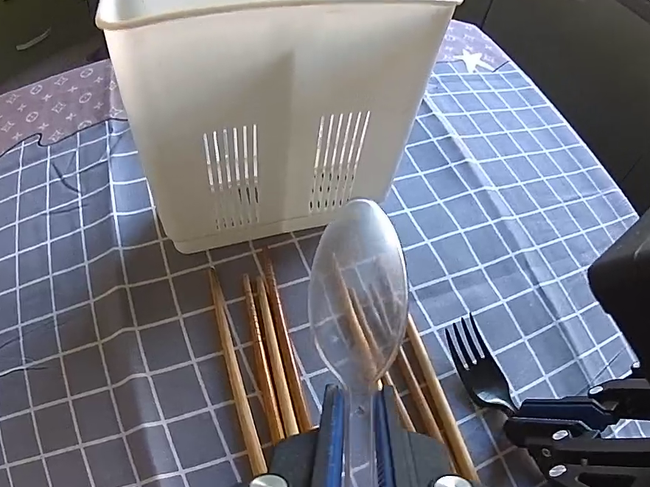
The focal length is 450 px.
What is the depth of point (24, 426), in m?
0.192
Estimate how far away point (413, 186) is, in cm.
31.0
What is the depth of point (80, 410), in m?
0.204
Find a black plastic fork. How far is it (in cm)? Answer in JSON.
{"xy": [480, 373], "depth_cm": 24.9}
